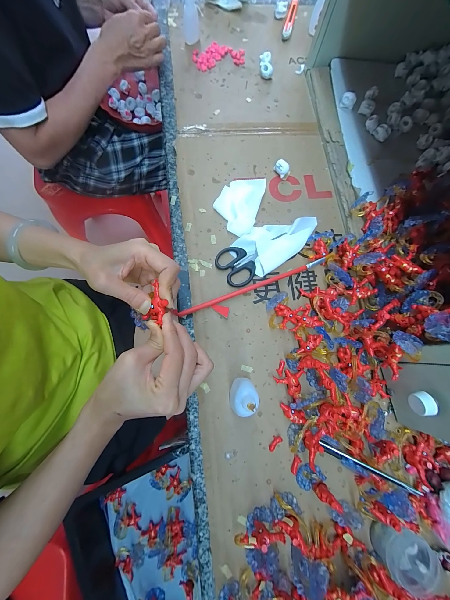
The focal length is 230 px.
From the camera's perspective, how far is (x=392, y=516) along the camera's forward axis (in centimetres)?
27.3

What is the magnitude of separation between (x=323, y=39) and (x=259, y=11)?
16.6 cm

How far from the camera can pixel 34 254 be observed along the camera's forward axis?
0.277 m

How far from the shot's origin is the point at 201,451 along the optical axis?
0.315 meters

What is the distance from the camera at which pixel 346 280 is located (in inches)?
13.79

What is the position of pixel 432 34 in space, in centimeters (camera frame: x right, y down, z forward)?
(37.3, -47.8, 41.0)

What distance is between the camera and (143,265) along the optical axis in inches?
9.28

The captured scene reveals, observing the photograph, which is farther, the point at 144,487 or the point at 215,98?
the point at 144,487

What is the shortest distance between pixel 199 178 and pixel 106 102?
0.388 metres

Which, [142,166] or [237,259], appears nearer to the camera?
[237,259]

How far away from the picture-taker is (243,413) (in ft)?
0.896

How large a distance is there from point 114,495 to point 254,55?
97.3 centimetres

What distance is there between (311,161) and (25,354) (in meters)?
0.519

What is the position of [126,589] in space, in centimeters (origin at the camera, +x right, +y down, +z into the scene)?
(-19.9, 58.4, 45.9)

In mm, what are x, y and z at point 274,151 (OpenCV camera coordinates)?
(91, -271, 417)

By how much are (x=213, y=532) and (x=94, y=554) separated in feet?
1.076

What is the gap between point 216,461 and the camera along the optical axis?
307mm

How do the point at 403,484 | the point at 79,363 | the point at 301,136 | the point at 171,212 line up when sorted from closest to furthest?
the point at 403,484
the point at 79,363
the point at 171,212
the point at 301,136

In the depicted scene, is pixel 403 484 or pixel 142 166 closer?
pixel 403 484

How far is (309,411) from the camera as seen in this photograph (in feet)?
1.062

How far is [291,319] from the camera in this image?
1.130 ft

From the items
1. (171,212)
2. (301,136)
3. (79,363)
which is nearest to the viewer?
(79,363)

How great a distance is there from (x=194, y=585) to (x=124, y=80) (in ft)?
3.793
